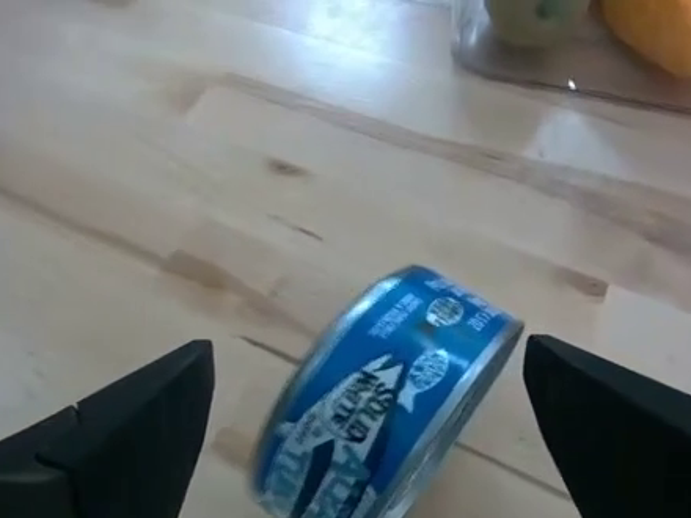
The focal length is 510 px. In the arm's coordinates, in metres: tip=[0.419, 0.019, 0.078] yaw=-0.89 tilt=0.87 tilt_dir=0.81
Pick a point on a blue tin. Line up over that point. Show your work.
Blue tin: at (374, 404)
Spot straight below the gripper: (383, 369)
Gap right in the picture ~ -0.003 m
Gap up in the picture ~ -0.008 m
Picture right, in the arm's axes = (cos(yaw), sin(yaw)) = (cos(-0.89), sin(-0.89)) = (0.629, -0.777)
Picture up, in the arm's axes = (-sin(yaw), cos(yaw)) = (0.777, 0.629)
Move = gap right * picture right + gap up * picture up = -0.003 * (0.629, -0.777) + (-0.008) * (0.777, 0.629) = (-0.008, -0.003) m
New position = tip + move = (0.419, 0.019) + (-0.008, -0.003) = (0.411, 0.016) m
Distance to move = sqrt((-0.008)**2 + (-0.003)**2) = 0.009 m
Lined up before moving (within 0.02 m)? 0.009 < 0.02, so yes
